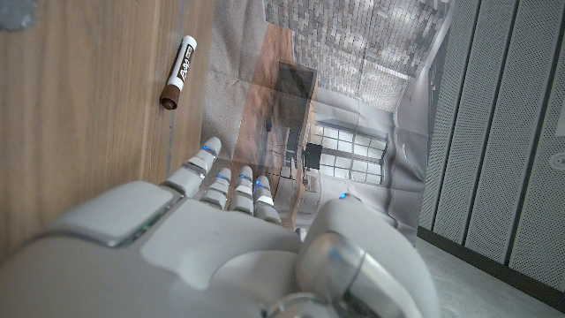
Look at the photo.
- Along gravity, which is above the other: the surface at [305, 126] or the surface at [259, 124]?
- The surface at [305, 126].
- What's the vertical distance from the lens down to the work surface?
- 8.9 cm.
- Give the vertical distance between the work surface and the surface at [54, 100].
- 0.0 cm.
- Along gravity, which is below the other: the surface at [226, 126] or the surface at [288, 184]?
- The surface at [226, 126].
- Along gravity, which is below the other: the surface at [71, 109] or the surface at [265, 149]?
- The surface at [71, 109].
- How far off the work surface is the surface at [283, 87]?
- 21.3 cm.
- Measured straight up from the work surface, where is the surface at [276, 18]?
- 16.7 cm.
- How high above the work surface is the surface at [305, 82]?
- 27.9 cm.
